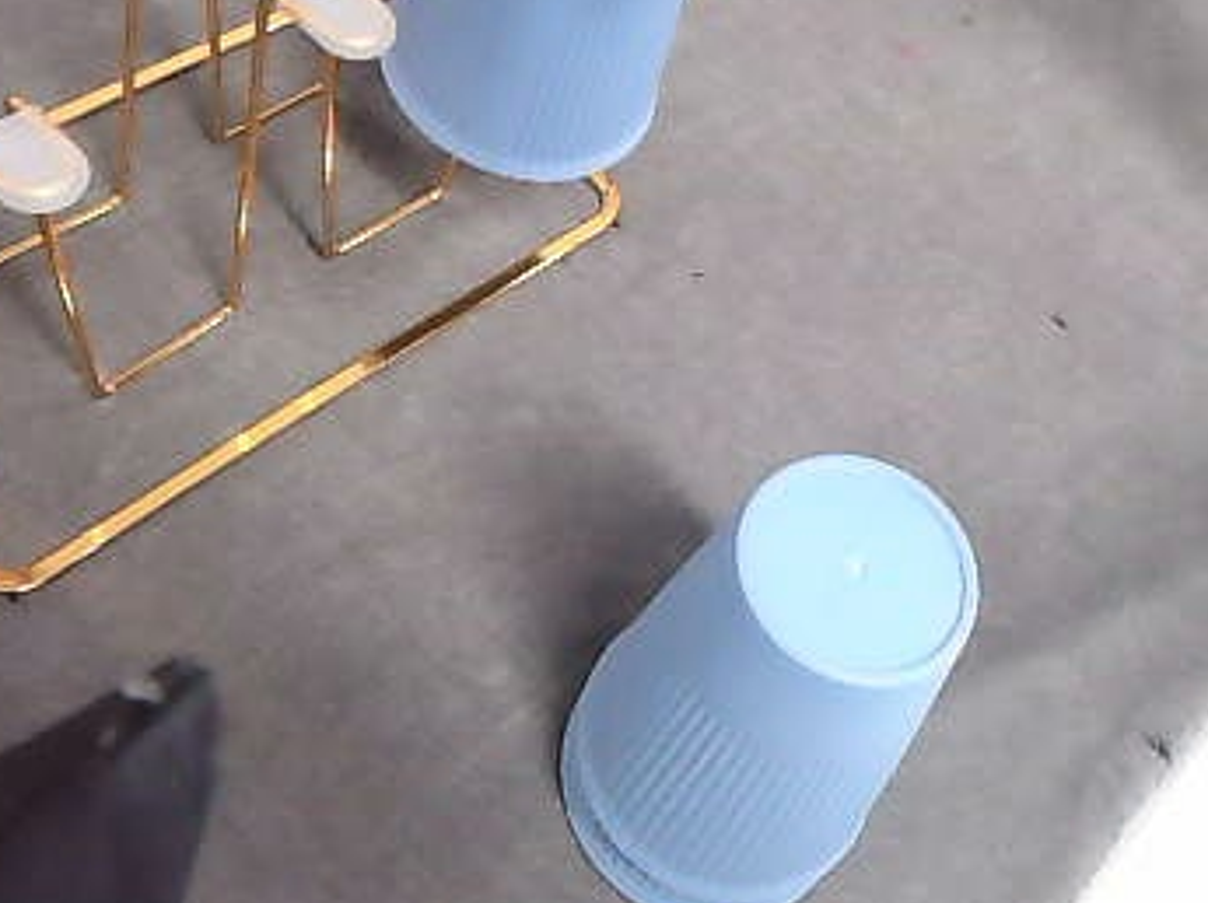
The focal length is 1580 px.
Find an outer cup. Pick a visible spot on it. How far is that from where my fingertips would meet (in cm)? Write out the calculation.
Where the fingertips would meet: pixel (826, 694), depth: about 12.3 cm
Outer cup: pixel (744, 722), depth: about 35.3 cm
Forward = object depth - fingertip depth = 35.3 - 12.3 = 23.0 cm
Right of the fingertips: about -1.7 cm
Down from the fingertips: about 6.1 cm
Straight-line distance = sqrt(forward^2 + right^2 + down^2) = sqrt(23.0^2 + (-1.7)^2 + 6.1^2) = 23.9 cm
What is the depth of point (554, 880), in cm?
41.7
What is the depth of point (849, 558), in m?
0.349
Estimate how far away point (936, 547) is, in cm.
35.7
